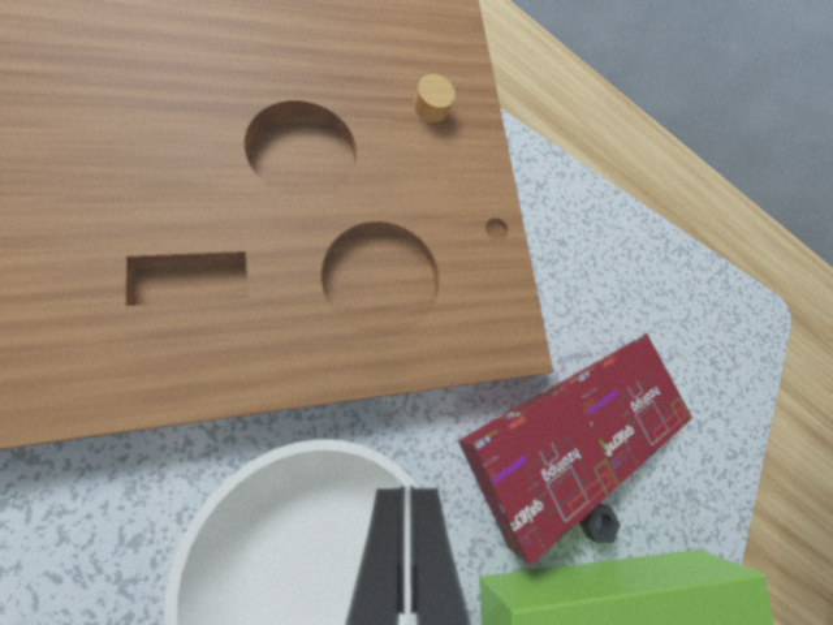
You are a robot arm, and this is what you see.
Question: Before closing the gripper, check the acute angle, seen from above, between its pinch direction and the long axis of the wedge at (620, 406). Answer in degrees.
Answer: 26 deg

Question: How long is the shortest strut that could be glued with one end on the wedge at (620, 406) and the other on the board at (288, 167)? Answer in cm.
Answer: 0.7 centimeters

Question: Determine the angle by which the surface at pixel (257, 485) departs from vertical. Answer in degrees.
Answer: 38 deg

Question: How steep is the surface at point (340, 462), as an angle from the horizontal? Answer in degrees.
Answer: 52 deg

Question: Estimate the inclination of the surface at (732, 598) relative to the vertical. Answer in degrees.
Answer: 90 deg

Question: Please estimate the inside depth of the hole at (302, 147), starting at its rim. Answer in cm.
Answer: 0.9 centimeters

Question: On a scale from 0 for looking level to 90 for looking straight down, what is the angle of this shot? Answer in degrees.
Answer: 71 deg

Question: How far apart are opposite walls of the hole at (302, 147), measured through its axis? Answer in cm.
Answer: 4.2 centimeters

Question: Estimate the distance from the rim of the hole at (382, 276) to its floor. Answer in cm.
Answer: 0.7 centimeters

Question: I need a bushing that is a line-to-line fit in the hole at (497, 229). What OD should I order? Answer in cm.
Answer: 1.0 centimeters

